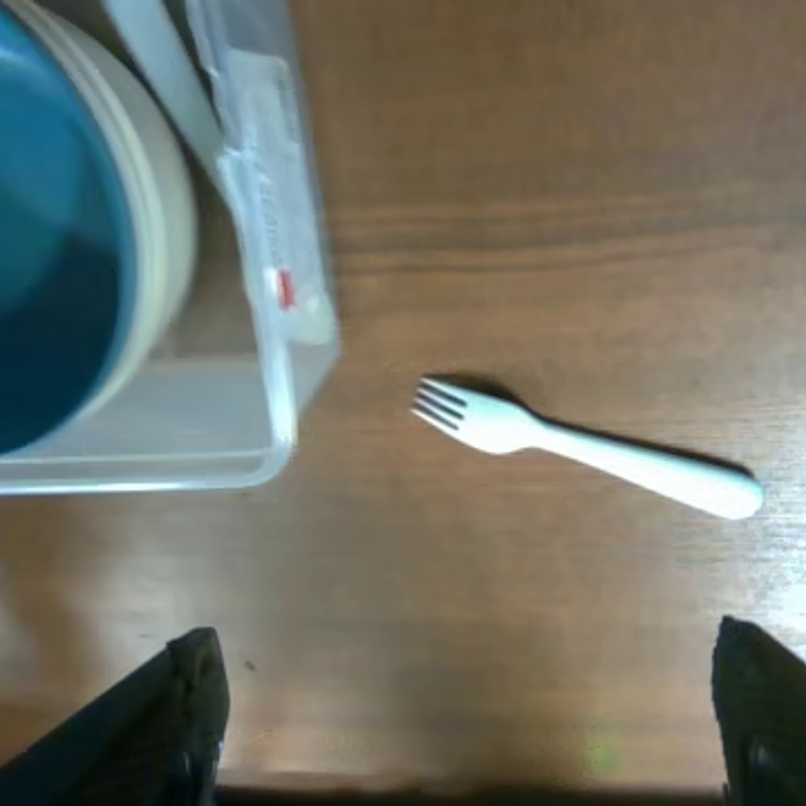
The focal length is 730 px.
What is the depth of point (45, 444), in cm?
25.6
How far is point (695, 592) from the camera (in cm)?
35.0
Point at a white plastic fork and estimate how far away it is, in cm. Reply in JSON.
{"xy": [484, 422], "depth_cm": 32.4}
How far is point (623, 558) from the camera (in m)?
0.349
